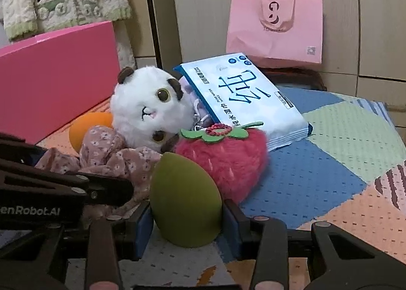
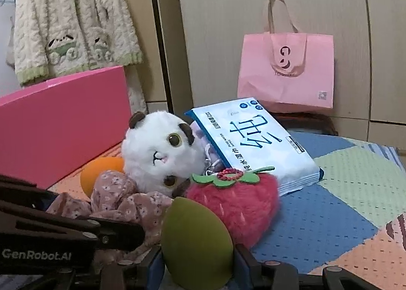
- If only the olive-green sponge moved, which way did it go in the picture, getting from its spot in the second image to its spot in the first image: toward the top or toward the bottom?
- toward the top
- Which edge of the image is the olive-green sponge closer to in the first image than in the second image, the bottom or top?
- top
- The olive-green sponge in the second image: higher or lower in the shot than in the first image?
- lower
